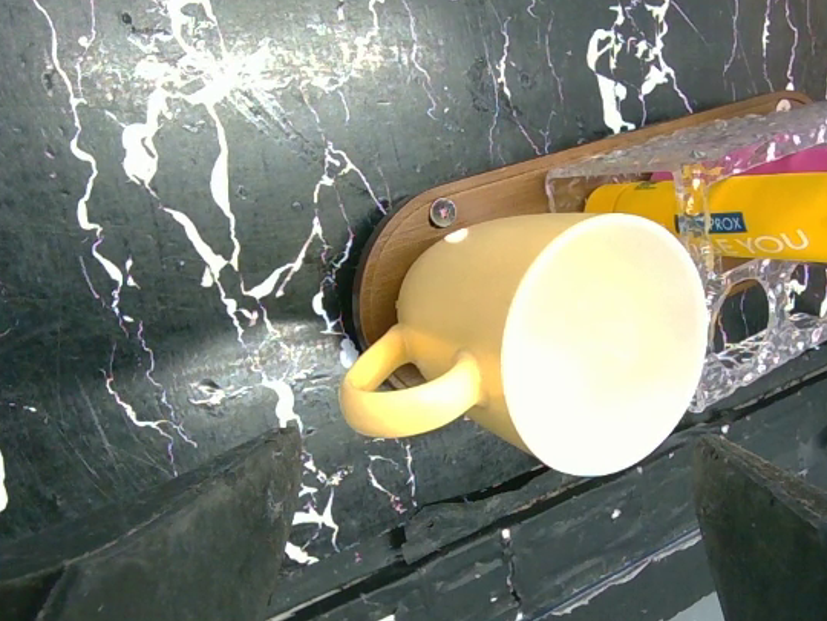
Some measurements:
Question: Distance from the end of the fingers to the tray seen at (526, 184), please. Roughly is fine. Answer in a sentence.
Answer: The separation between the fingertips and the tray seen at (526, 184) measures 171 mm.

